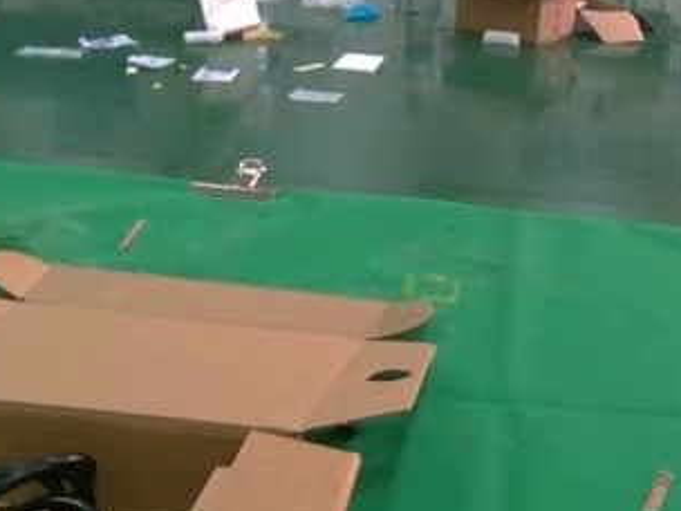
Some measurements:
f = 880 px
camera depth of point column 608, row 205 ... 265 cm
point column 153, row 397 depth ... 44 cm
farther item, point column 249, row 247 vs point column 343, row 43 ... point column 343, row 43
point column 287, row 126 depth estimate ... 314 cm
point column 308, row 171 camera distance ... 280 cm
